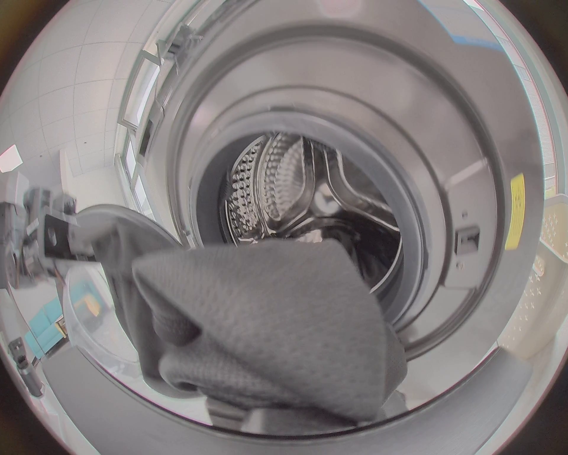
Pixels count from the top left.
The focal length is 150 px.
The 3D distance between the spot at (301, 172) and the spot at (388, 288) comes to thirty-five centimetres.
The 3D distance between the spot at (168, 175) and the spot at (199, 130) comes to thirteen centimetres.
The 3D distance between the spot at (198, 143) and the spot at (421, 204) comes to twenty-five centimetres.
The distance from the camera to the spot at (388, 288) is seventeen centimetres.
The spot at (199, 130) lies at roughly sixteen centimetres from the camera.
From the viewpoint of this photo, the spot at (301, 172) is forty-two centimetres away.
